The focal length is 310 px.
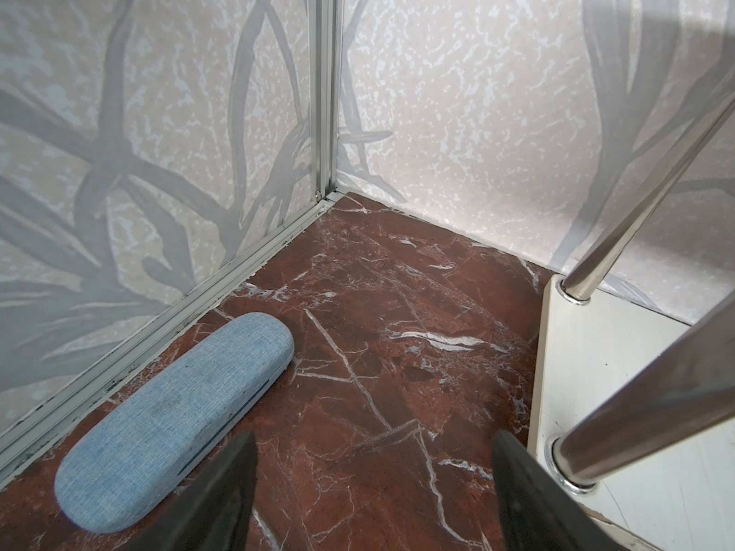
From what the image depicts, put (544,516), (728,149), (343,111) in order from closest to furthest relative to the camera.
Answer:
(544,516)
(728,149)
(343,111)

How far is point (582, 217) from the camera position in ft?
1.325

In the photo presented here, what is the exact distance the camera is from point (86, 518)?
17.6 cm

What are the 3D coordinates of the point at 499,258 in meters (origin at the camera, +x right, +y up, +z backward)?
(0.184, 0.022, -0.424)

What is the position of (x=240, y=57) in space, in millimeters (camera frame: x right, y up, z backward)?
(-136, 220, -338)

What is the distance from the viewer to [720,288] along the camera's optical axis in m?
0.371

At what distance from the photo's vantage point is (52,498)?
20.2 centimetres

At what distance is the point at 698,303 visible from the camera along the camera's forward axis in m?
0.391

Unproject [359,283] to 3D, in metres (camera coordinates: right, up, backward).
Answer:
(-0.009, -0.009, -0.363)

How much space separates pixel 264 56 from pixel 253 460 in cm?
40.4

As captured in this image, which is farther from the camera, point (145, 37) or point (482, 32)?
point (482, 32)

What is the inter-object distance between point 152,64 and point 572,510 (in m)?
0.372

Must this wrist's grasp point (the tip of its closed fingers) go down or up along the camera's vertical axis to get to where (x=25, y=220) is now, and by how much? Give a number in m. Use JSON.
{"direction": "up", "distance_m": 0.088}

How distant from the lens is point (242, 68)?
344mm

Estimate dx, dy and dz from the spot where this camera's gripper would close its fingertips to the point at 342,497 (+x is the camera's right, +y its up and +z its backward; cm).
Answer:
(-1.9, -9.4, -12.3)

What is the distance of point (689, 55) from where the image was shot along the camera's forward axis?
0.940 ft

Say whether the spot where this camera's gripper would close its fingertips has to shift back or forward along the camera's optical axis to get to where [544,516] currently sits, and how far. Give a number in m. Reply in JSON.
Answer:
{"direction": "back", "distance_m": 0.030}

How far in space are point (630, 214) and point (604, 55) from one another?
19.5cm

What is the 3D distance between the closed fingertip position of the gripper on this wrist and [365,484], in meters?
0.157

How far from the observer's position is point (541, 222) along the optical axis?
1.412 ft

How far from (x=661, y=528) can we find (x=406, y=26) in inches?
19.02

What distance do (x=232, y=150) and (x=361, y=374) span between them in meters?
0.284

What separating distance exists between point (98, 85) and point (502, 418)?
0.411 m

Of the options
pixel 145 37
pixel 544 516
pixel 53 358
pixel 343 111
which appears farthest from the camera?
pixel 343 111

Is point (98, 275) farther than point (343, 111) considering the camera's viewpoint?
No

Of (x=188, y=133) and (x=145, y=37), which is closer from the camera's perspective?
(x=145, y=37)

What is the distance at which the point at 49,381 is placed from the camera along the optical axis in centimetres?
28.6
